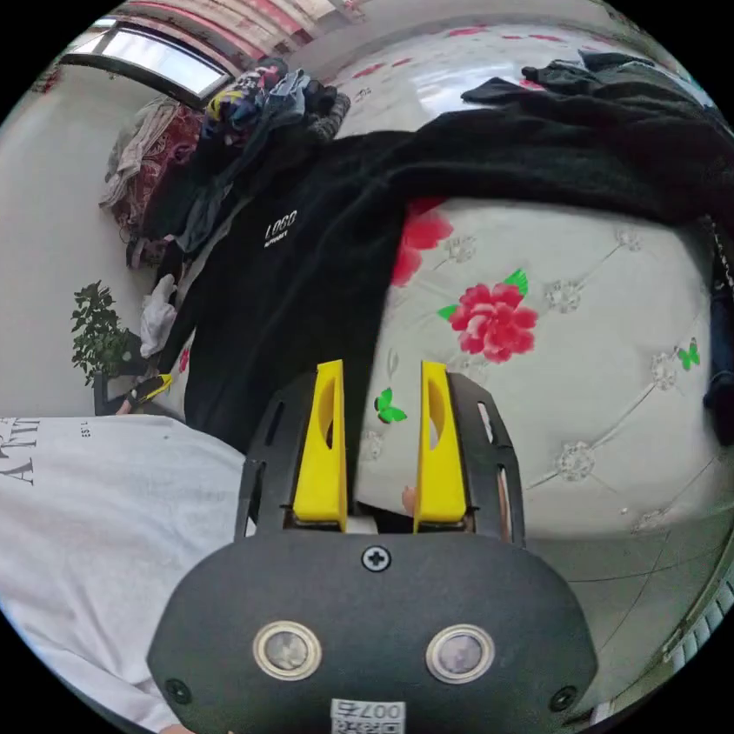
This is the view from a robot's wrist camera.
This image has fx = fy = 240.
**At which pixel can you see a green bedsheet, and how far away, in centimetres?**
There isn't a green bedsheet in this view.

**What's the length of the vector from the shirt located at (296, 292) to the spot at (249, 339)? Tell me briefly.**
About 14.3 cm.

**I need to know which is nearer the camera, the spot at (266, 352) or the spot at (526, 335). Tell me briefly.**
The spot at (526, 335) is closest.

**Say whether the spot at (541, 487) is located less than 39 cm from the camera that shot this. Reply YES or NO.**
YES

